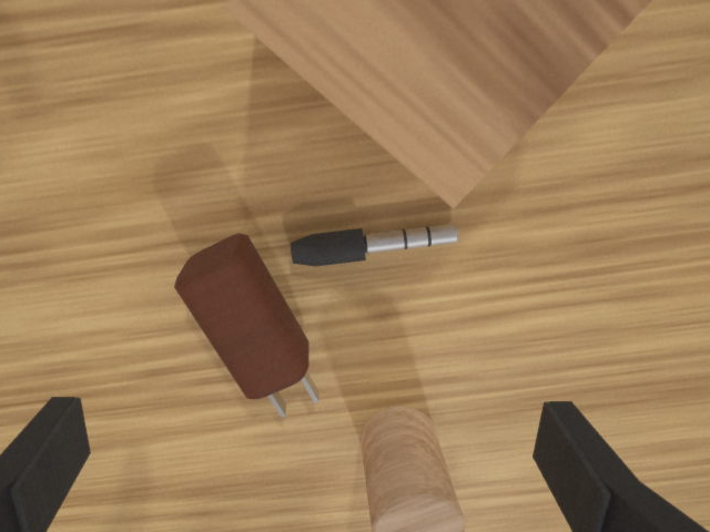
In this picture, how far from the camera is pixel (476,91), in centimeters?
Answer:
Approximately 10.4 centimeters
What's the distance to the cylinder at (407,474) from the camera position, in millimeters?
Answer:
Approximately 169 millimeters
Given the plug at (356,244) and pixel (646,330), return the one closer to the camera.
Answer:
The plug at (356,244)
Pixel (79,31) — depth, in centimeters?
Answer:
Approximately 14.7 centimeters
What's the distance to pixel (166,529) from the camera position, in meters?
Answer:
Approximately 0.217 meters
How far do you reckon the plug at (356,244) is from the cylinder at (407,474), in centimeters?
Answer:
Approximately 7.4 centimeters
